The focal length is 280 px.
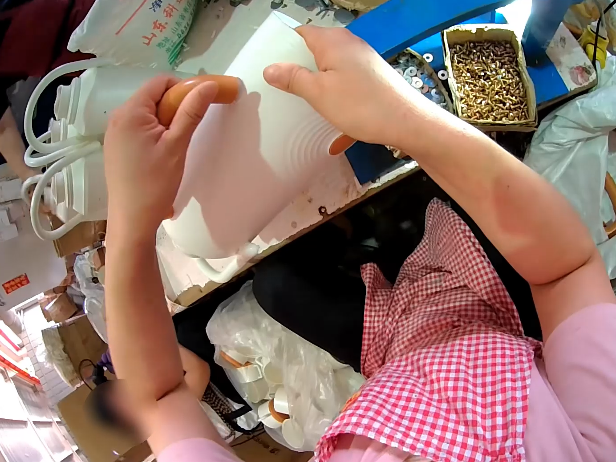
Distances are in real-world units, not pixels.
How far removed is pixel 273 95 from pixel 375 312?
16.34 inches

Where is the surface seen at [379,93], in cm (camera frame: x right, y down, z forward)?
(4.1, -8.4, 14.7)

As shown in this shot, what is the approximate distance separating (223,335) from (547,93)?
2.793 ft

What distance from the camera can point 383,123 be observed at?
15.2 centimetres

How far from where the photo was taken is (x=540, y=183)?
151 mm

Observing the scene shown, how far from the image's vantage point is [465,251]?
0.400 metres

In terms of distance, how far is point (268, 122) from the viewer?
215 millimetres

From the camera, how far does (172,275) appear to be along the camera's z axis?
2.776ft

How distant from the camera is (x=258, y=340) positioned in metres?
0.618

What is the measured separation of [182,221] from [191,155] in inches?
3.60

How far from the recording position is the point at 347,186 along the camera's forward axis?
427 millimetres

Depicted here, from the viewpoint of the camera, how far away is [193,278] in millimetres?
752

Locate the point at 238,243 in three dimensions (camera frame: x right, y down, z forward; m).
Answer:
(-0.091, 0.016, 0.350)

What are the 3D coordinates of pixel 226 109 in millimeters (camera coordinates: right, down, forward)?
(-73, -106, 216)

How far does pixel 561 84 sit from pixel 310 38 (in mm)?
341

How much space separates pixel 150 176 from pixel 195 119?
0.051 meters

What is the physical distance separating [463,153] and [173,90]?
20.7cm

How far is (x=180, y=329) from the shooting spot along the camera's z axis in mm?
965
